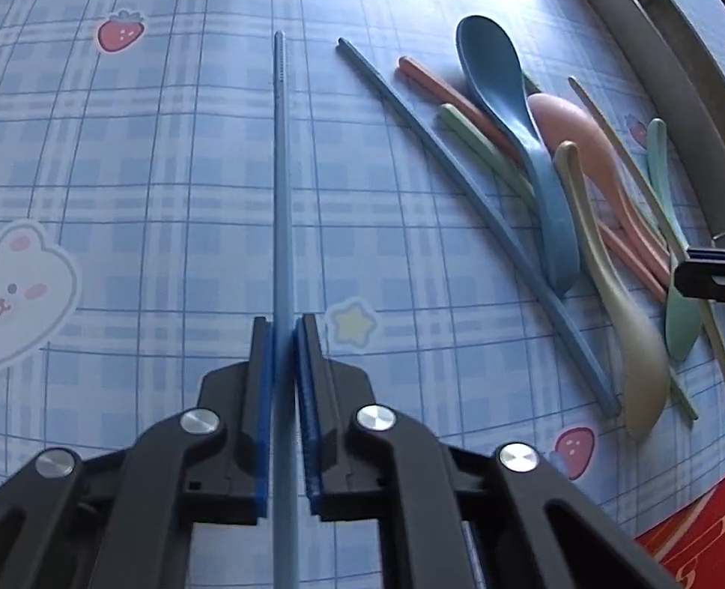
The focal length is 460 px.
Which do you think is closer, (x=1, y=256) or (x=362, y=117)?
(x=1, y=256)

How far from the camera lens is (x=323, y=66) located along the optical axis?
0.201m

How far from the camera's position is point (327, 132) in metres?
0.192

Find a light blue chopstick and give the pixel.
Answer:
(281, 186)

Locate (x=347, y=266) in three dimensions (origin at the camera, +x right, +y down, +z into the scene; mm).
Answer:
(-6, -11, 178)

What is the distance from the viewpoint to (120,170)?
161mm

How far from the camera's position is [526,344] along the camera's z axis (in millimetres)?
191

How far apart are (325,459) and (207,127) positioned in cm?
15.2

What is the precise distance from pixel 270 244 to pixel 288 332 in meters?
0.060

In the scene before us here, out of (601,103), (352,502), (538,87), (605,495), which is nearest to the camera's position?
(352,502)

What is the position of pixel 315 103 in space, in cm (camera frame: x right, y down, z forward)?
(-2.0, -8.5, 19.4)

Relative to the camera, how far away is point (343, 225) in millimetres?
182

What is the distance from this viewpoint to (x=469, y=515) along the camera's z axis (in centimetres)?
7.5

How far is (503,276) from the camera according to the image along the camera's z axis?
0.645ft

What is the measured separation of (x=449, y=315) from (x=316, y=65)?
131 millimetres

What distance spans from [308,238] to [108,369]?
0.090m

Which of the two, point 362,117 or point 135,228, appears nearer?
point 135,228

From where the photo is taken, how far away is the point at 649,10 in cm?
30.9
